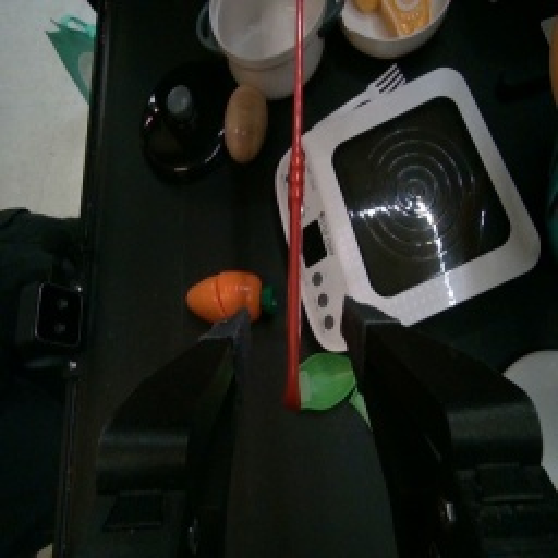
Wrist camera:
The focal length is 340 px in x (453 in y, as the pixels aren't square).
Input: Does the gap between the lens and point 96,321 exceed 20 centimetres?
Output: yes
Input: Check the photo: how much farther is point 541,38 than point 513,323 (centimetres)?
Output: 4.8 centimetres
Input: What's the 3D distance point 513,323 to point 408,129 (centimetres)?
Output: 14.5 centimetres
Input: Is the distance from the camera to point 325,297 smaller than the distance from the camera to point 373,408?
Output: no
